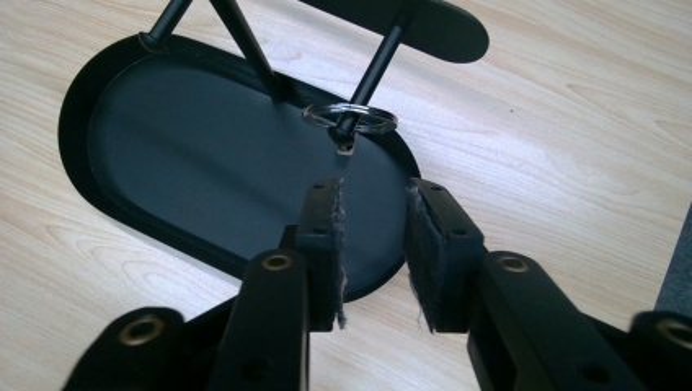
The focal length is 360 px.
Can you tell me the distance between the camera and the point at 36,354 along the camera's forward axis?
11.41 inches

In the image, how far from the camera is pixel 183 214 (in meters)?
0.29

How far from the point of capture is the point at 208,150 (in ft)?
0.98

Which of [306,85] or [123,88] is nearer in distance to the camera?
[306,85]

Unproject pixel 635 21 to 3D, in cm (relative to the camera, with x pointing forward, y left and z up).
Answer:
(29.7, -24.5, 14.6)

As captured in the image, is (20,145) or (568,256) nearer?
(568,256)

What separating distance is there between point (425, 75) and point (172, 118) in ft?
0.72

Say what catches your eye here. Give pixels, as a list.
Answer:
- key ring (351, 118)

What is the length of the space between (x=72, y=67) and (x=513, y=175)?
1.294 ft

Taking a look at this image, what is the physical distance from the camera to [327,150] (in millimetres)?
292

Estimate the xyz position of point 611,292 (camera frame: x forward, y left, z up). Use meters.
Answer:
(0.274, -0.207, -0.076)

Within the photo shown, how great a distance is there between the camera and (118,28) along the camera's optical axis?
0.32 metres

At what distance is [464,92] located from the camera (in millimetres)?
297

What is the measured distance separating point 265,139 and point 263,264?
23.8 centimetres

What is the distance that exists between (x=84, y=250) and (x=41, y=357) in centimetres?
9.2

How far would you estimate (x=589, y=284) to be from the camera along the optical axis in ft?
0.90

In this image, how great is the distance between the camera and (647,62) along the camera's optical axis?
0.29 metres

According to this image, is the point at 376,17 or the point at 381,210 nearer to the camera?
the point at 376,17
